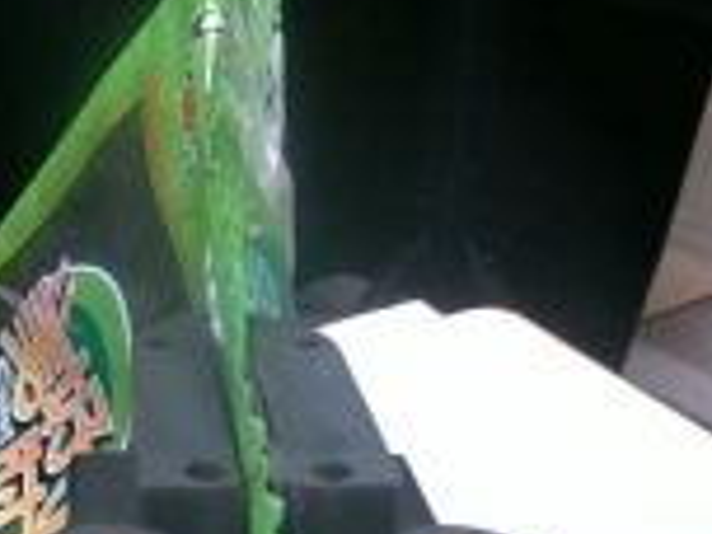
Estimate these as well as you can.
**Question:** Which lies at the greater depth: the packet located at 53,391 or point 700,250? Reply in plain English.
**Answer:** Ranking the packet located at 53,391 and point 700,250 by depth, the farther comes out as point 700,250.

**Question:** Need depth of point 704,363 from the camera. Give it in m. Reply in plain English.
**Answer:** Measured from the camera, point 704,363 is 2.01 meters away.

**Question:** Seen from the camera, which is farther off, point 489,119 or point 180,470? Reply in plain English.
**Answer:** Ranking point 489,119 and point 180,470 by depth, the farther comes out as point 489,119.

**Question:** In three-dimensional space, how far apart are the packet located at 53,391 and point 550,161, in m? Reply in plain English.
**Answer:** The real-world distance between the packet located at 53,391 and point 550,161 is approximately 1.46 meters.

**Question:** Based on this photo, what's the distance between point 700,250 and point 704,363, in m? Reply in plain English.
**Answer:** The distance of point 700,250 from point 704,363 is about 0.28 meters.

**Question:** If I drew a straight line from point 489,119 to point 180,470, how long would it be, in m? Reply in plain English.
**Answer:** The distance from point 489,119 to point 180,470 is 1.58 meters.

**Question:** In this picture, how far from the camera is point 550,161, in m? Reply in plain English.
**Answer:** In this image, the depth of point 550,161 is roughly 1.56 meters.

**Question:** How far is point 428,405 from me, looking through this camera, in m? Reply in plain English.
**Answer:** Measured from the camera, point 428,405 is 0.60 meters away.

